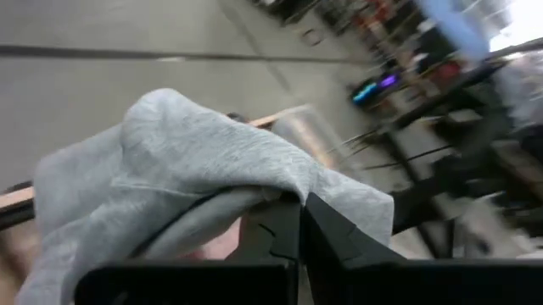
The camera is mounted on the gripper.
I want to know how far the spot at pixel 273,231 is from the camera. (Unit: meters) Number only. 0.071
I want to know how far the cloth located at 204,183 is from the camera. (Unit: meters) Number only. 0.102
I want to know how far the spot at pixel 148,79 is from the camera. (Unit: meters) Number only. 1.787
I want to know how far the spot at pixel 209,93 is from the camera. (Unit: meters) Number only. 2.117
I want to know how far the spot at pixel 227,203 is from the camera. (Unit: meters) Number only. 0.102
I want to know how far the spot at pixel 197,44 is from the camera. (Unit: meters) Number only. 2.373
